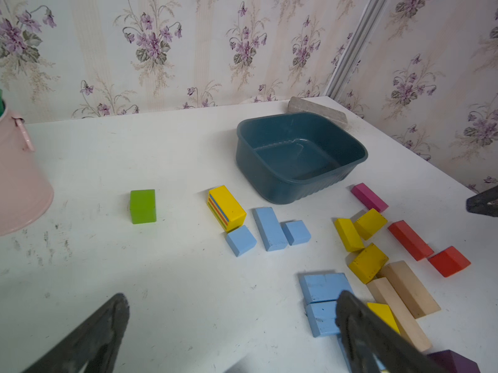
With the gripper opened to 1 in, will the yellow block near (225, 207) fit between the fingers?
no
